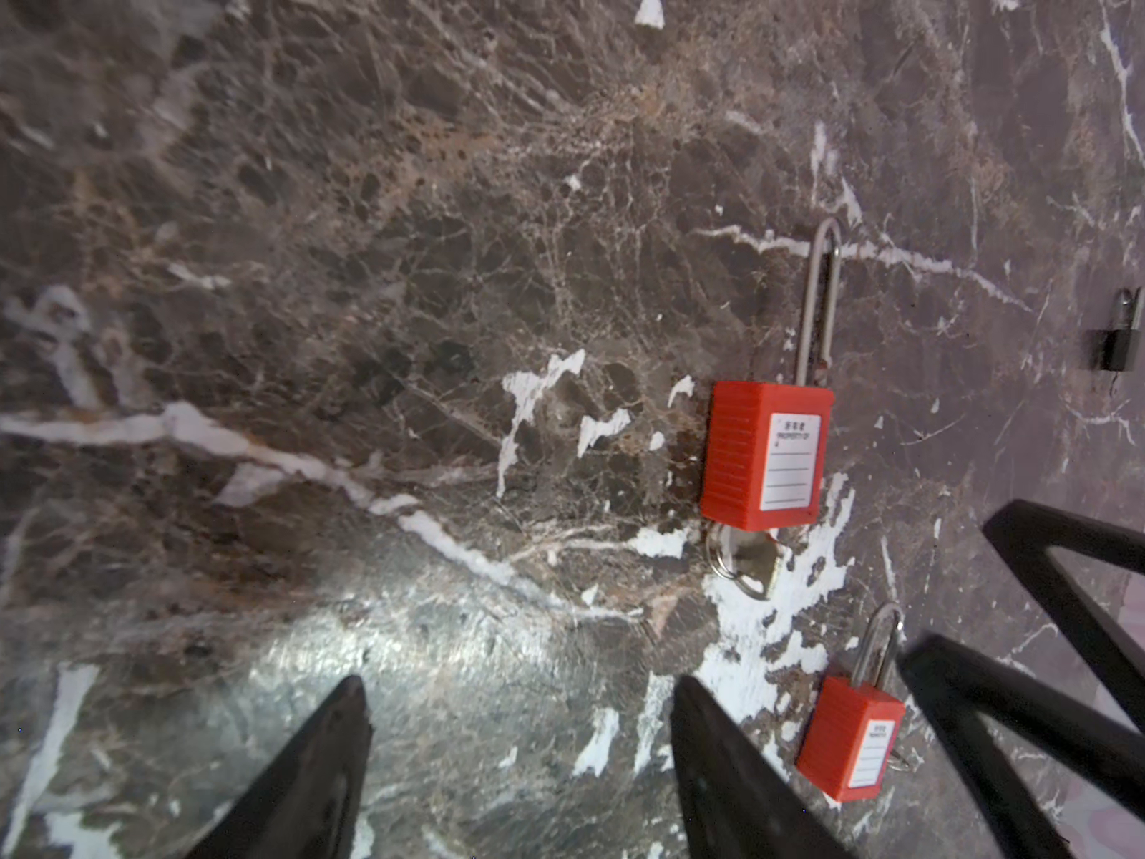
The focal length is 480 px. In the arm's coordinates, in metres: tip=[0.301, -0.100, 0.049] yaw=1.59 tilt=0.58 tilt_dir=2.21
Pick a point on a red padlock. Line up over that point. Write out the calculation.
Red padlock: at (856, 723)
Where the gripper would land: (437, 609)
Gap right in the image ≈ 0.188 m
Gap up in the image ≈ -0.089 m
Image right, in the arm's axes = (cos(yaw), sin(yaw)) = (cos(1.59), sin(1.59)) = (-0.019, 1.000)
Image up, in the arm's axes = (-sin(yaw), cos(yaw)) = (-1.000, -0.019)
Move = gap right × image right + gap up × image up = 0.188 × (-0.019, 1.000) + (-0.089) × (-1.000, -0.019) = (0.085, 0.190) m
New position = tip + move = (0.301, -0.100) + (0.085, 0.190) = (0.386, 0.090) m
Distance to move = √(0.085² + 0.190²) = 0.208 m
Lined up before moving (within 0.02 m)? 0.208 ≥ 0.02, so no
